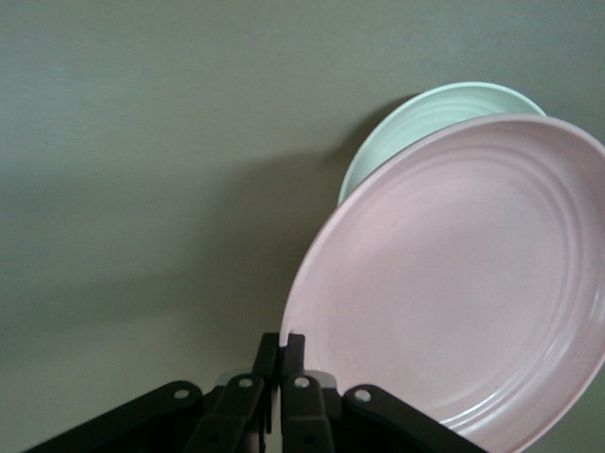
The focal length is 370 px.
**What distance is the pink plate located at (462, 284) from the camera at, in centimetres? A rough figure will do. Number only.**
20

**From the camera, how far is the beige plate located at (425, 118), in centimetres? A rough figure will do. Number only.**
26

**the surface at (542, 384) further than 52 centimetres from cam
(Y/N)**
N

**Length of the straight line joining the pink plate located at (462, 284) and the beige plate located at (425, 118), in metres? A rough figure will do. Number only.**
0.13

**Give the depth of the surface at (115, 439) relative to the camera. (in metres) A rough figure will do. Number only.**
0.09

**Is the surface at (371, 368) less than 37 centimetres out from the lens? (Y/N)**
Y

